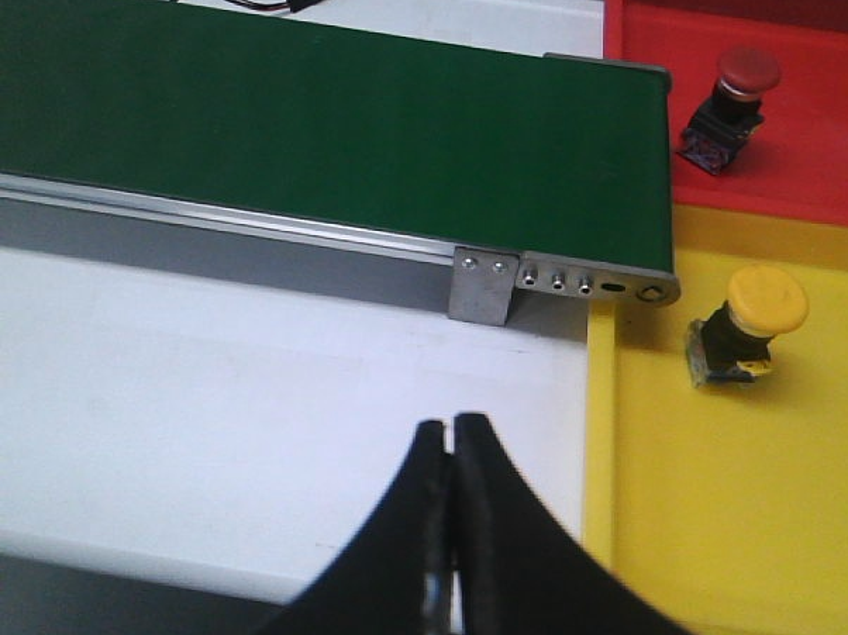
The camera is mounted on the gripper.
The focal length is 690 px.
Bucketing x into two bins where bin 0 is the left half, which does the red button near (x=750, y=69) fall in, column 0 or column 1?

column 1

Would the red button near (x=750, y=69) have to move rightward in the picture to reach its centre?

no

